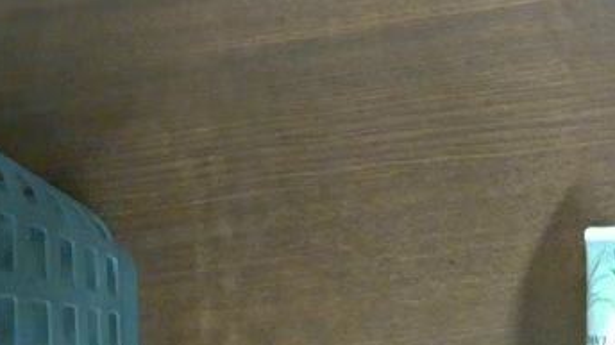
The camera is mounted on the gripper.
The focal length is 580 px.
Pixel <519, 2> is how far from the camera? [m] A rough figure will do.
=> 0.39m.
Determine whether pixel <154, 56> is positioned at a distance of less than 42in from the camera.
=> yes
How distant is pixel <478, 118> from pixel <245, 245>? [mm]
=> I get 172mm.
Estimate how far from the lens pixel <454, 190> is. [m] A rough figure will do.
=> Approximately 0.36m.
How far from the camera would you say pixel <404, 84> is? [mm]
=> 391mm from the camera.
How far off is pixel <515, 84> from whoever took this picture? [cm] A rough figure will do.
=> The camera is 37cm from pixel <515, 84>.
